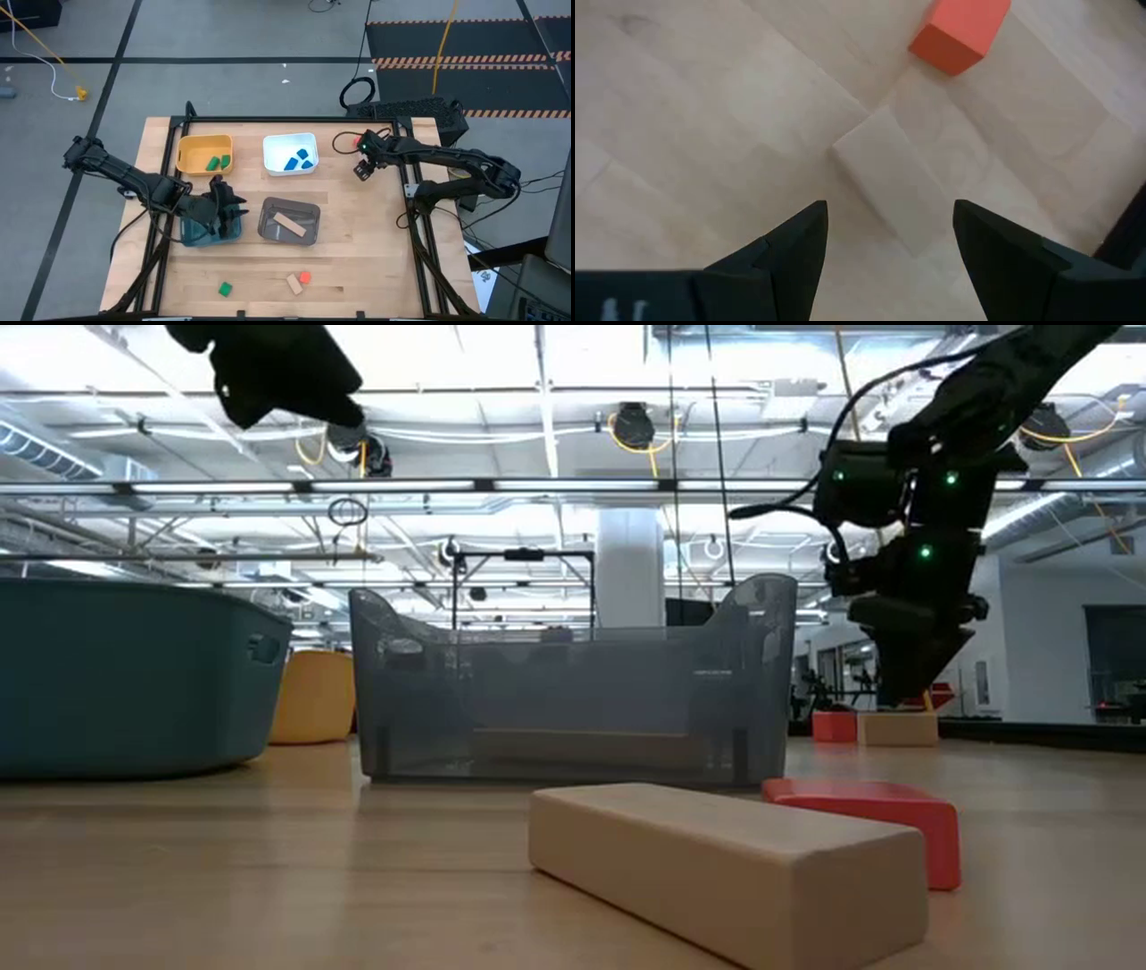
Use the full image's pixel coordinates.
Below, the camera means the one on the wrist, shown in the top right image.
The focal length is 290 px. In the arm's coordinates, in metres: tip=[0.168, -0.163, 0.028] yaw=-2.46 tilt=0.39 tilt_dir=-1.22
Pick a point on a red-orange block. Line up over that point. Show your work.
Red-orange block: at (959, 28)
Spot straight below the gripper: (875, 200)
Offset right in the picture ≈ 0.033 m
Offset up in the picture ≈ 0.077 m
Picture right, in the arm's axes = (cos(yaw), sin(yaw)) = (cos(-2.46), sin(-2.46)) = (-0.777, -0.630)
Picture up, in the arm's axes = (-sin(yaw), cos(yaw)) = (0.630, -0.777)
Move = offset right * picture right + offset up * picture up = 0.033 * (-0.777, -0.630) + 0.077 * (0.630, -0.777) = (0.023, -0.081) m
Goal = tip + move = (0.168, -0.163) + (0.023, -0.081) = (0.191, -0.244) m
Length of the move = sqrt(0.023^2 + (-0.081)^2) = 0.084 m
Already lined up (within 0.02 m)? 0.084 >= 0.02, so no
